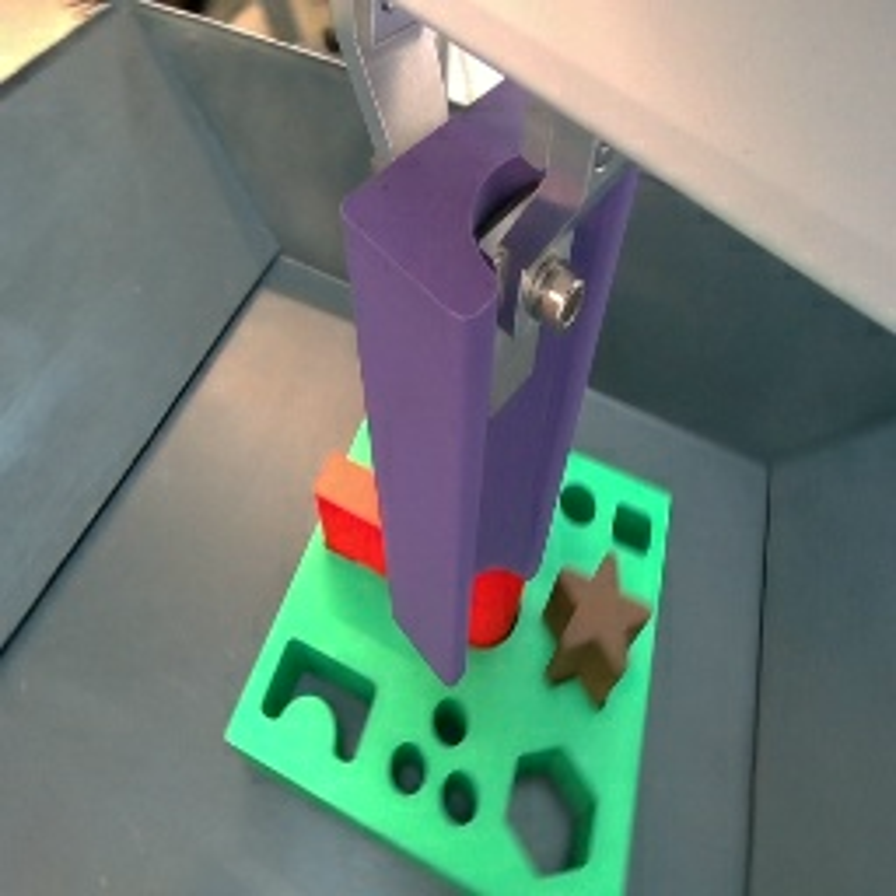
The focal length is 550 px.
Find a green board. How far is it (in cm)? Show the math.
Pixel: (435, 771)
Edge pixels: (267, 642), (649, 689)
Apparent size = √((649 - 267)² + (689 - 642)²) = 385 px
Physical size ≈ 23.9 cm
Depth = focal length × physical size / apparent size = 550 × 23.9 / 385 = 34.1 cm
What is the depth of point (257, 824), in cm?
34.2
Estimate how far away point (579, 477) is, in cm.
40.2
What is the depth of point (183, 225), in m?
0.504
